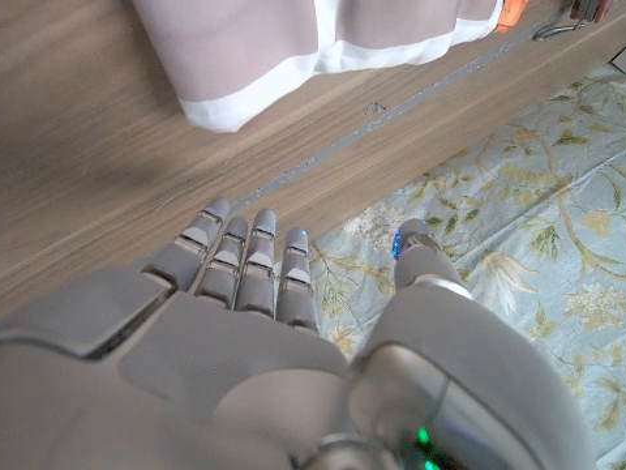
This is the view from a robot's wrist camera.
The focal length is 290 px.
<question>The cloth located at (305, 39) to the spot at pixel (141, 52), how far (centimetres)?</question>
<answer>around 8.7 centimetres</answer>
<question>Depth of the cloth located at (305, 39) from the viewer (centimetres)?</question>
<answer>around 16.1 centimetres</answer>
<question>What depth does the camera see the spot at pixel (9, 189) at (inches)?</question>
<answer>around 6.1 inches</answer>
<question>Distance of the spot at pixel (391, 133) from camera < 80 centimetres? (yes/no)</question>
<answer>yes</answer>
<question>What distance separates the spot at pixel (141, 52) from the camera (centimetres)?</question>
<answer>around 14.5 centimetres</answer>
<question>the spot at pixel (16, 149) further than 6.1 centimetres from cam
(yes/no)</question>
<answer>yes</answer>
